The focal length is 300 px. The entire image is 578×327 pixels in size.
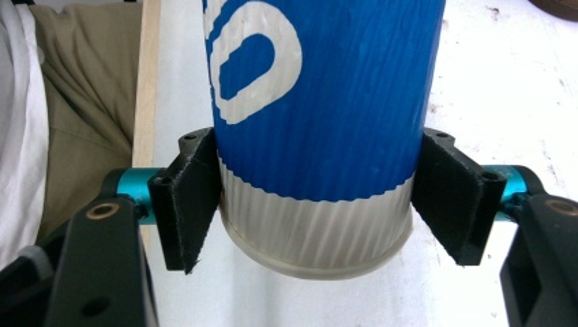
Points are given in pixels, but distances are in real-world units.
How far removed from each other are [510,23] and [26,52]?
397 millimetres

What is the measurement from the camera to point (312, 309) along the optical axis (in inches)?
6.30

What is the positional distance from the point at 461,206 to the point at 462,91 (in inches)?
6.65

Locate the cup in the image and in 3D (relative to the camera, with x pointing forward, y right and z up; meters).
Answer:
(321, 102), at (0.068, 0.007, 0.014)

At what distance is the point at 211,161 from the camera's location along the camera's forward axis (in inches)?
3.78

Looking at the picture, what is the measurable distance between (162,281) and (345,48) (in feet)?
0.494

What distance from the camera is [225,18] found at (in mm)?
70

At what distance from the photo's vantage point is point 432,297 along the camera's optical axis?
16.9cm

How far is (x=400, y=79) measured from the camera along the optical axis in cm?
6.9

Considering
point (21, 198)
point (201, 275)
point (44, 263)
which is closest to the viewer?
point (44, 263)

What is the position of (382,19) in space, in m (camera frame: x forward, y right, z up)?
(0.062, 0.020, 0.030)

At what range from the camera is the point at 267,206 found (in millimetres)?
82

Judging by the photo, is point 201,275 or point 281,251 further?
point 201,275

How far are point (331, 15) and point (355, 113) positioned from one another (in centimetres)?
2.2

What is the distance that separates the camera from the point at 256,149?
7.7 cm

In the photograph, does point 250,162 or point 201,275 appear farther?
point 201,275

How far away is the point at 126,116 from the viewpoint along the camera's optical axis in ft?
0.952

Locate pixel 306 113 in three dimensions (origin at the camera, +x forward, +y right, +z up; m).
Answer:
(0.069, 0.004, 0.012)
